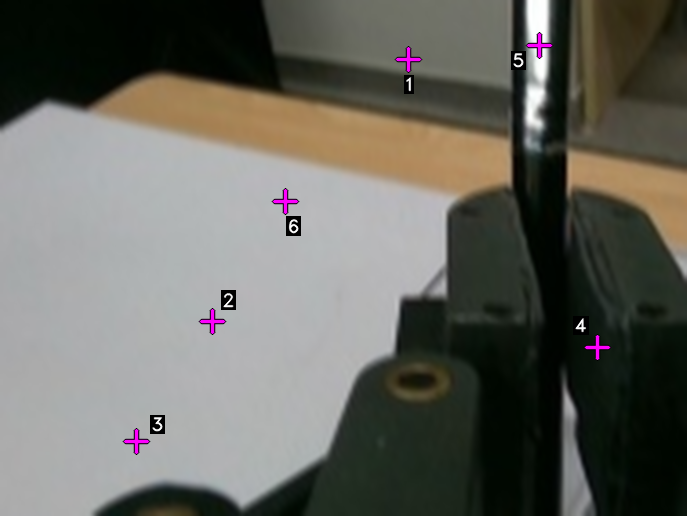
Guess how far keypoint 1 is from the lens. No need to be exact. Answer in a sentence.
From where the picture was taken, keypoint 1 is about 174 centimeters away.
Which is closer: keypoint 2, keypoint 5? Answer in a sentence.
Between keypoint 2 and keypoint 5, the one that comes first in depth is keypoint 5.
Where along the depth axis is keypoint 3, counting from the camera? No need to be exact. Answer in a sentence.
The range from the camera to keypoint 3 is 36 centimeters.
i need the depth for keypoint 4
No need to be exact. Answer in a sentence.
From the viewpoint of this photo, keypoint 4 is 8 centimeters away.
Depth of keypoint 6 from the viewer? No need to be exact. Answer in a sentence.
The estimated depth of keypoint 6 from the camera is 48 centimeters.
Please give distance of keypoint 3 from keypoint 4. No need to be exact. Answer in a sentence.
Taking depth into account, keypoint 3 and keypoint 4 are 31 centimeters apart.
